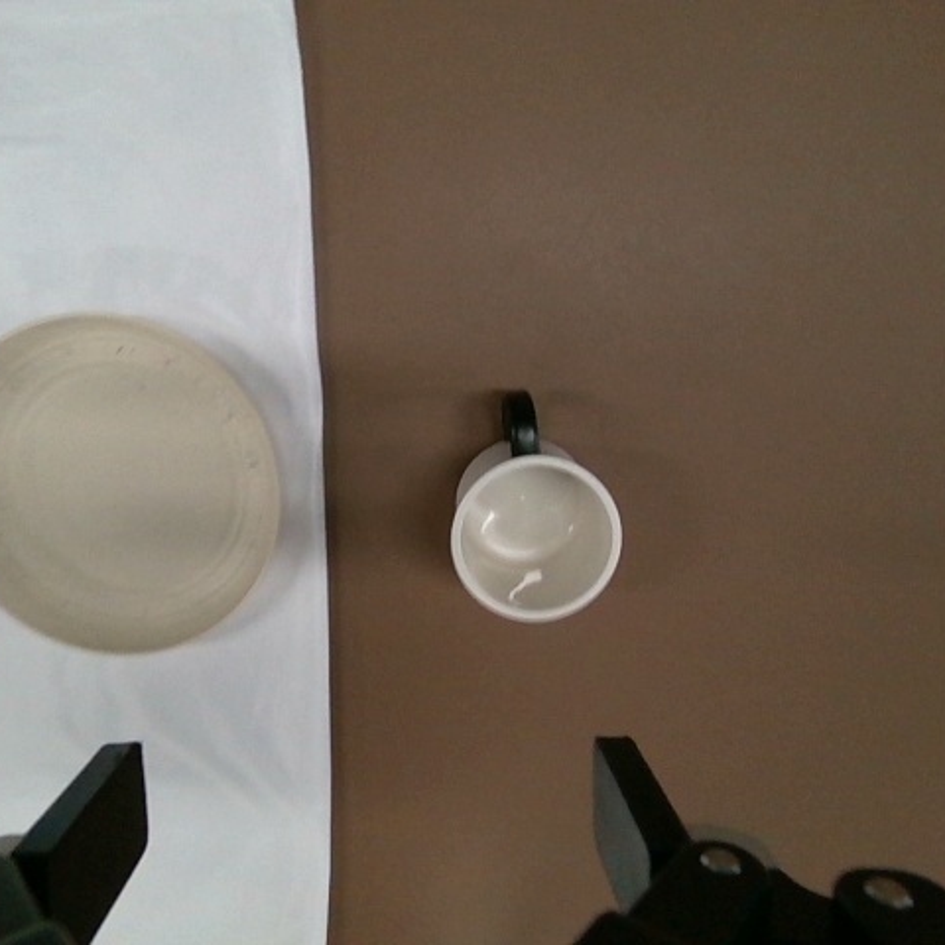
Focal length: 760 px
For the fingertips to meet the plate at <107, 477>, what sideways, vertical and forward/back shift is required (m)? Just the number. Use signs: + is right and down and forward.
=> -0.194, -0.019, 0.349
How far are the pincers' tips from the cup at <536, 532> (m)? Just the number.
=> 0.350
